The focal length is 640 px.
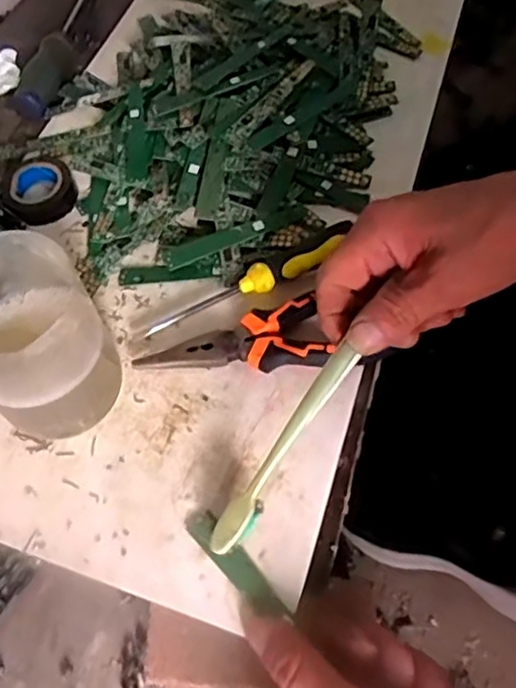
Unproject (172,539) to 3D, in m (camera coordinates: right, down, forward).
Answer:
(-0.044, 0.101, 0.337)

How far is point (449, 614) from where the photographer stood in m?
0.714

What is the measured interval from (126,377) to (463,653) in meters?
0.516

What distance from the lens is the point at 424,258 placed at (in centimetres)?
31.3

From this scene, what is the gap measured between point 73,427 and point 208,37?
13.47 inches

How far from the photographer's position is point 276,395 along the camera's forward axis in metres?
0.376

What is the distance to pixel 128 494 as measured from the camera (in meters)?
0.349

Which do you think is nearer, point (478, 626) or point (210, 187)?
point (210, 187)

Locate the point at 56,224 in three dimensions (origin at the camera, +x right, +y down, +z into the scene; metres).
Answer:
(-0.143, -0.085, 0.447)

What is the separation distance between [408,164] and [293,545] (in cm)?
27.8

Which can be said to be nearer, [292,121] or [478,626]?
[292,121]

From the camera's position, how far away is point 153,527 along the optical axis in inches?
13.39

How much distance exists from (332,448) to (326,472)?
15 mm

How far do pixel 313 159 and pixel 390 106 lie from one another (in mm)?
81

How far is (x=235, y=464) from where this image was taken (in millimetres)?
356

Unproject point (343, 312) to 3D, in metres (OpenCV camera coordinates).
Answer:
(0.045, -0.017, 0.340)

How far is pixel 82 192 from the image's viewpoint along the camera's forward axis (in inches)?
18.27

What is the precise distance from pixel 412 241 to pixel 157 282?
0.176 meters

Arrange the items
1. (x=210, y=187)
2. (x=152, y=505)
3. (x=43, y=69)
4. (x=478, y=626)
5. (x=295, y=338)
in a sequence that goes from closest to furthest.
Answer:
(x=152, y=505)
(x=295, y=338)
(x=210, y=187)
(x=43, y=69)
(x=478, y=626)

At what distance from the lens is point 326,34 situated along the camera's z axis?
1.670 feet

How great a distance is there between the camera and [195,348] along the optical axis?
382mm

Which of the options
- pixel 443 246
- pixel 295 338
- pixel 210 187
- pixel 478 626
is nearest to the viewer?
pixel 443 246

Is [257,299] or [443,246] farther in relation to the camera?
[257,299]
